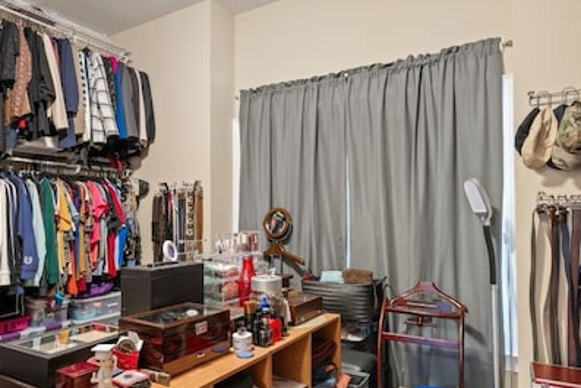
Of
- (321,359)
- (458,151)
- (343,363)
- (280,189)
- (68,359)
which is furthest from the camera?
(280,189)

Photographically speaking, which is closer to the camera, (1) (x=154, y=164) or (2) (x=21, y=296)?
(2) (x=21, y=296)

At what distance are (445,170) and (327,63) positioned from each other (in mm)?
1153

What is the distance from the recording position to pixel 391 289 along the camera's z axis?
271 cm

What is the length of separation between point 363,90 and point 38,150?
2246 mm

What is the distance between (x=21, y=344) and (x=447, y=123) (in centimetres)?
238

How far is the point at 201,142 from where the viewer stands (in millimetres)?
3338

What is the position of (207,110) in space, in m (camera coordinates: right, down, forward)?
(-0.63, -0.61, 3.32)

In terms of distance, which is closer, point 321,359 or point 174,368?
point 174,368

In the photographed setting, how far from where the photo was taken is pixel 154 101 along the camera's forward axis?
365cm

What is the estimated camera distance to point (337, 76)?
3055 millimetres

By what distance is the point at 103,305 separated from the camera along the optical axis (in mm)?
3091

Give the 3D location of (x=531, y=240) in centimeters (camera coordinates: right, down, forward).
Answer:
(118, 24, 217)

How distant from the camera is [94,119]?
124 inches

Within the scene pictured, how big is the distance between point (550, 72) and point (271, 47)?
6.32 feet

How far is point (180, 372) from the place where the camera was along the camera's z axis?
3.90ft

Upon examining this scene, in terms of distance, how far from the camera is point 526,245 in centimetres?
220

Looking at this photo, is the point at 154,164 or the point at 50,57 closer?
the point at 50,57

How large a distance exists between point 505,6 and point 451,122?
2.27 feet

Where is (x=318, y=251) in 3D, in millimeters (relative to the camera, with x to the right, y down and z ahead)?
(188, 405, 2989)

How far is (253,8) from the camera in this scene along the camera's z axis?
11.6ft

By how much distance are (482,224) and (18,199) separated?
2785 millimetres

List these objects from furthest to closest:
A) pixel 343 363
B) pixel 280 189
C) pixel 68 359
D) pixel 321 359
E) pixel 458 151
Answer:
pixel 280 189
pixel 458 151
pixel 343 363
pixel 321 359
pixel 68 359
